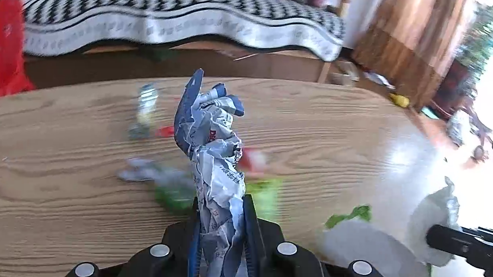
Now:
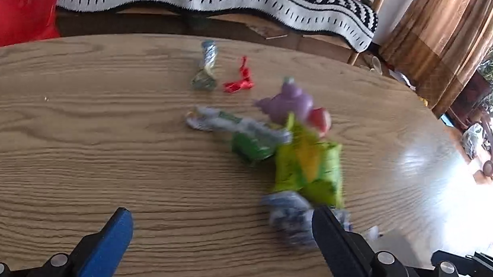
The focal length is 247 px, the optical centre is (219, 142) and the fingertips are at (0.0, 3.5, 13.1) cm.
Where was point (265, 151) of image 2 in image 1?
[185, 202]
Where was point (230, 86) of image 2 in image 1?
[166, 131]
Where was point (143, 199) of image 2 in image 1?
[84, 252]
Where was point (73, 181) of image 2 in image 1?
[28, 237]
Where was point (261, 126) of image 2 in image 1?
[180, 177]
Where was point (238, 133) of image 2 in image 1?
[160, 185]
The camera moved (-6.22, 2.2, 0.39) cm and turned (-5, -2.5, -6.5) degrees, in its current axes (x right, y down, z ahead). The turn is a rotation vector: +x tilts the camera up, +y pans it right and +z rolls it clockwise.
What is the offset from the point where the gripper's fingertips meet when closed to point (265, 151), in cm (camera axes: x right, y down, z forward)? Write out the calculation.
Same point in image 1: (185, 202)
Lens distortion: small
With the camera's turn undone = (185, 202) rotated by (5, 2.5, 6.5) degrees = (191, 176)
Parallax in x = 191 − 265 = -74 px
Pixels from centre = 191 − 219 = -28 px
Depth = (focal length × move right − pixels from centre × move ahead) ÷ parallax = (247 × (-6.22) − (-28) × 0.39) ÷ (-74) = (-1536.34 − (-10.92)) ÷ (-74) = -1525.42 ÷ (-74) = 20.6 cm
Right of the camera = (x − centre x) × depth ÷ focal length = (265 − 219) × 20.6 ÷ 247 = 3.8 cm
Down from the camera = (y − centre y) × depth ÷ focal length = (151 − 142) × 20.6 ÷ 247 = 0.8 cm
Offset = (right, down, depth) − fingertips = (3.8, 0.8, 20.6) − (0.0, 3.5, 13.1) = (3.8, -2.7, 7.5) cm
Between the fingers? no
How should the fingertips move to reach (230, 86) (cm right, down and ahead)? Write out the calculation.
Same point in image 1: (166, 131)
Lens distortion: small
With the camera's turn undone = (166, 131) rotated by (5, 2.5, 6.5) degrees = (180, 104)
Parallax in x = 180 − 230 = -50 px
Pixels from centre = 180 − 219 = -39 px
Depth = (focal length × move right − pixels from centre × move ahead) ÷ parallax = (247 × (-6.22) − (-39) × 0.39) ÷ (-50) = (-1536.34 − (-15.21)) ÷ (-50) = -1521.13 ÷ (-50) = 30.4 cm
Right of the camera = (x − centre x) × depth ÷ focal length = (230 − 219) × 30.4 ÷ 247 = 1.4 cm
Down from the camera = (y − centre y) × depth ÷ focal length = (86 − 142) × 30.4 ÷ 247 = -6.9 cm
Offset = (right, down, depth) − fingertips = (1.4, -6.9, 30.4) − (0.0, 3.5, 13.1) = (1.4, -10.4, 17.3) cm
Between the fingers? no
